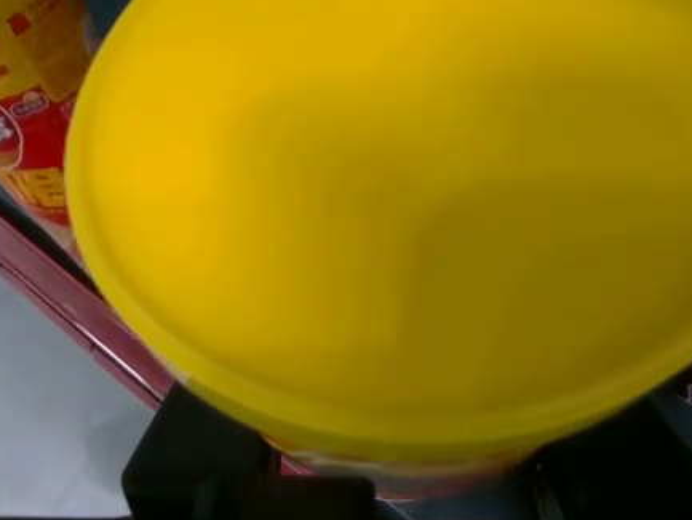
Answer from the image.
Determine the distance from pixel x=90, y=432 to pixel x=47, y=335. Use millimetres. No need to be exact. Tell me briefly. The distance separating pixel x=90, y=432 and pixel x=47, y=335 is roughly 262 millimetres.
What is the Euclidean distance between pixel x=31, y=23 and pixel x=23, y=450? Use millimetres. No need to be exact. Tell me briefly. Pixel x=31, y=23 and pixel x=23, y=450 are 1267 millimetres apart.
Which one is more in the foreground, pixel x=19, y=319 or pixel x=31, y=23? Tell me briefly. Measured from the camera, the closer of pixel x=19, y=319 and pixel x=31, y=23 is pixel x=31, y=23.
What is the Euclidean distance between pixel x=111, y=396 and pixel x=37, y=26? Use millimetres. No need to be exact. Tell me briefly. In the real scene, pixel x=111, y=396 and pixel x=37, y=26 are separated by 1175 millimetres, point to point.
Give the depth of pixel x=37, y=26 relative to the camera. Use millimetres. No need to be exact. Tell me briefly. Pixel x=37, y=26 is at a depth of 152 millimetres.
